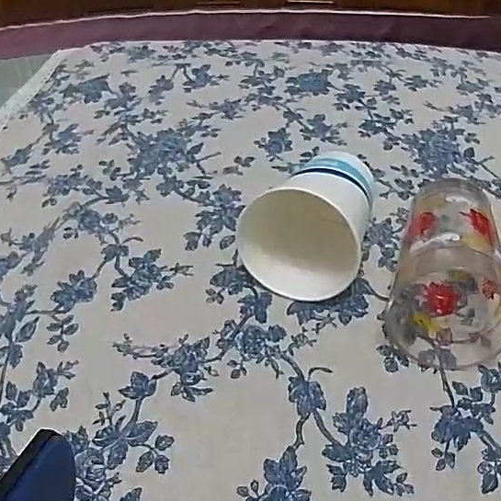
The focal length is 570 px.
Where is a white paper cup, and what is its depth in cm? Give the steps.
Pixel: (302, 230)
Endpoints: (246, 208), (362, 236)
Size in pixels = √((362 − 246)² + (236 − 208)²) = 119 px
Real size ≈ 6.5 cm
Depth = focal length × real size ÷ size in pixels = 570 × 6.5 ÷ 119 = 31.1 cm
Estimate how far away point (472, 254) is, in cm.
26.6
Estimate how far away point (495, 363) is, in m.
0.294
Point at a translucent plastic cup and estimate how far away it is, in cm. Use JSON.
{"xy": [450, 308], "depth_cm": 31.6}
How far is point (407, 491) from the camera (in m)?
0.237
